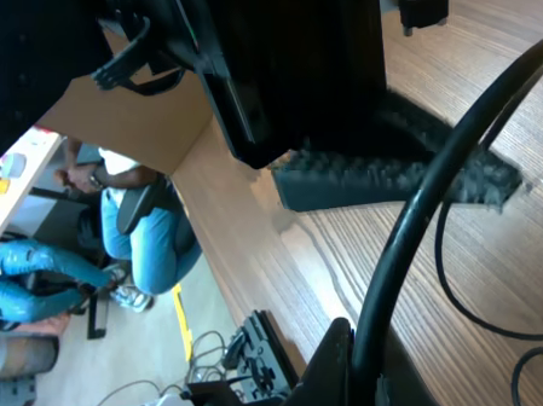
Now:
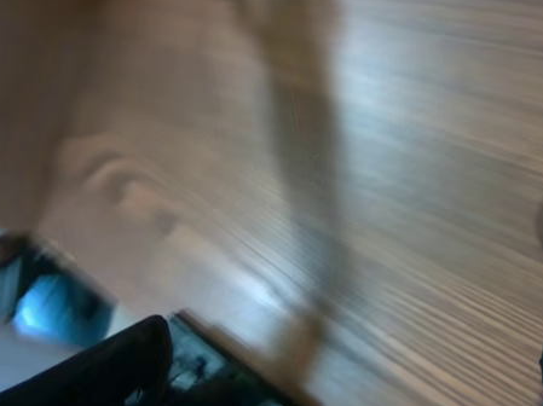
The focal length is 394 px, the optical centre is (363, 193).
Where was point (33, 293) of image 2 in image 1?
[147, 217]
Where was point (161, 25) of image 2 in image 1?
hidden
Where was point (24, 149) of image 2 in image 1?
[190, 104]
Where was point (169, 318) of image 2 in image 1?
[250, 315]
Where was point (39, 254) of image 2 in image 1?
[164, 188]
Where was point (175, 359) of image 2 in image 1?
[246, 358]
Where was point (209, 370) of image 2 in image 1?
[273, 387]
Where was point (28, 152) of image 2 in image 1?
[191, 108]
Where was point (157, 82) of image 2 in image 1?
hidden
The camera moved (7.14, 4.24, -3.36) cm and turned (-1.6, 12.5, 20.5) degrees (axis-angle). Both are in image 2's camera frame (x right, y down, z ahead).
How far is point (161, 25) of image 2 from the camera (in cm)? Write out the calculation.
Same point in image 1: hidden, so can't triangulate
Depth by eye ≈ 61.1 cm
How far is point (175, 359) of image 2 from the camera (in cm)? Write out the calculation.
Same point in image 1: (246, 358)
Lens distortion: small
Without the rotation = (246, 358) rotated by (1.6, -12.5, -20.5) degrees = (219, 405)
Shift in y = 405 − 359 = 46 px
Pixels from centre = 405 − 193 = 212 px
Depth = (focal length × move down − pixels from centre × move ahead) / shift = (394 × 4.24 − 212 × (-3.36)) / 46 = (1670.56 − (-712.32)) / 46 = 2382.88 / 46 = 51.8 cm
